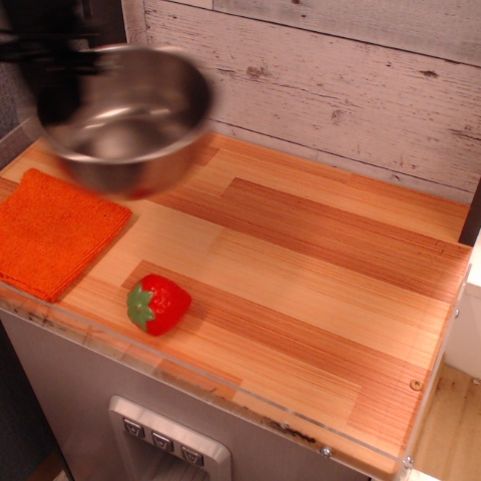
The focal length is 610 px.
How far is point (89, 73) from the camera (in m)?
0.371
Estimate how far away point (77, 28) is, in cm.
35.6
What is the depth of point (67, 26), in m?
0.360
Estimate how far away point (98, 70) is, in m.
0.366
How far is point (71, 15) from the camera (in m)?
0.371
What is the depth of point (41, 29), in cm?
36.3
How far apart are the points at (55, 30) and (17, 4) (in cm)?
2.4
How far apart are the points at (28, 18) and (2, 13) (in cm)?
2.0
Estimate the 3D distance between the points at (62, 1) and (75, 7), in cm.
0.9
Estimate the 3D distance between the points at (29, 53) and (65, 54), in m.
0.028
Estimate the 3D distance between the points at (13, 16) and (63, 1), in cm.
3.3
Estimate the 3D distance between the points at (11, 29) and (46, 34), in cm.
2.7
